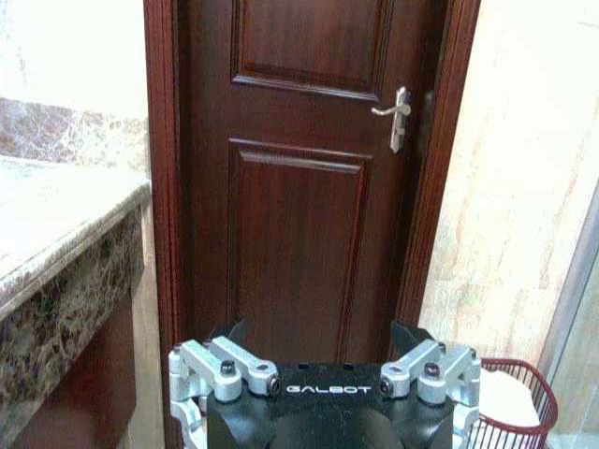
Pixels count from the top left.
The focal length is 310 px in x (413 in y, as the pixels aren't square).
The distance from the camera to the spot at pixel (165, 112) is 0.75 m.
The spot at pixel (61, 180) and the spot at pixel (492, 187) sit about 1.10 m from each other.
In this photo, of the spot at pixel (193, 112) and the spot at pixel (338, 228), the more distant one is the spot at pixel (338, 228).
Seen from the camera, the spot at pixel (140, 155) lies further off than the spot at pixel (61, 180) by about 0.11 m.
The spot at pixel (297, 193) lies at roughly 0.94 m from the camera.
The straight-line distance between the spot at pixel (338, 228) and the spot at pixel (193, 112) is 0.51 m.
